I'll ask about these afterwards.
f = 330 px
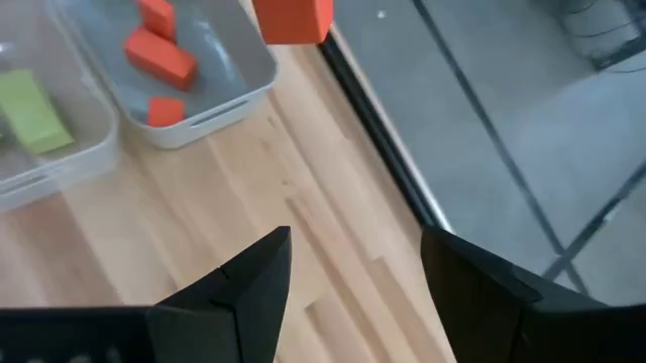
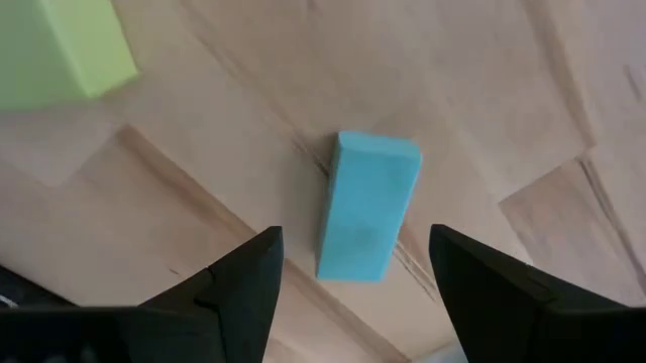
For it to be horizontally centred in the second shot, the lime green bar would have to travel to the right.
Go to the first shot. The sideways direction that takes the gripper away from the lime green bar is right.
